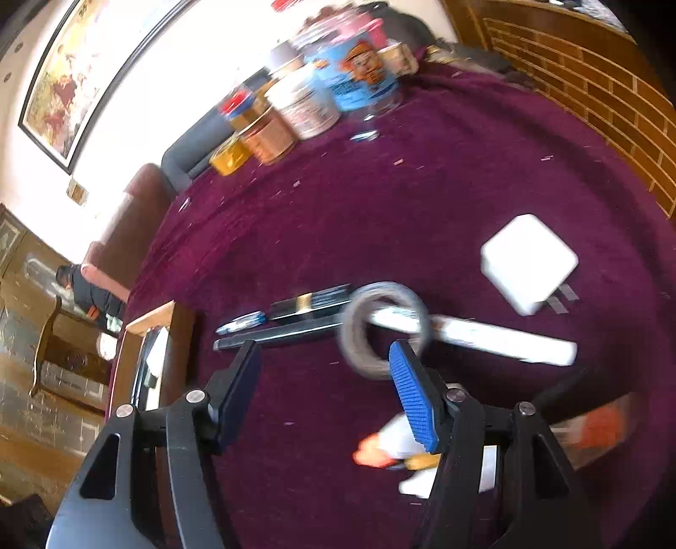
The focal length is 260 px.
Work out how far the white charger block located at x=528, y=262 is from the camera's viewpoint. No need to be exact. about 12 centimeters
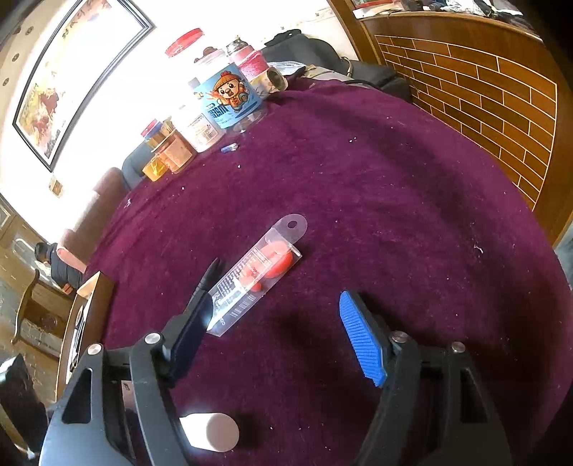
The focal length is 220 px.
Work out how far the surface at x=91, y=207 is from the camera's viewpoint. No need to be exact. about 122 centimeters
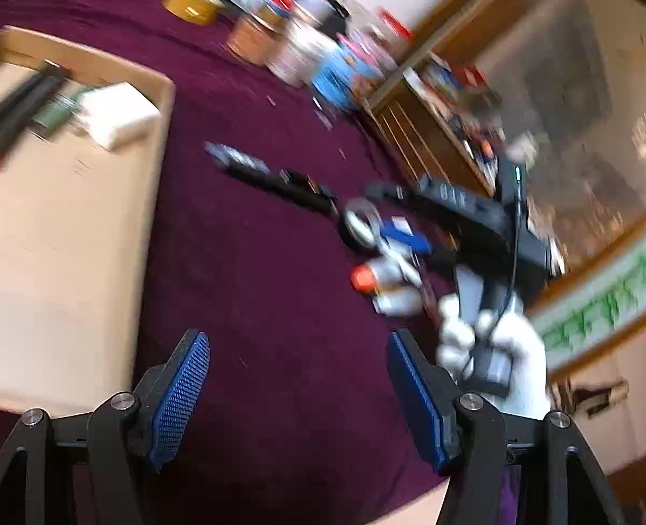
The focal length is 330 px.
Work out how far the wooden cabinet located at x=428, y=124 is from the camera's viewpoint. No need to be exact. about 126 centimeters
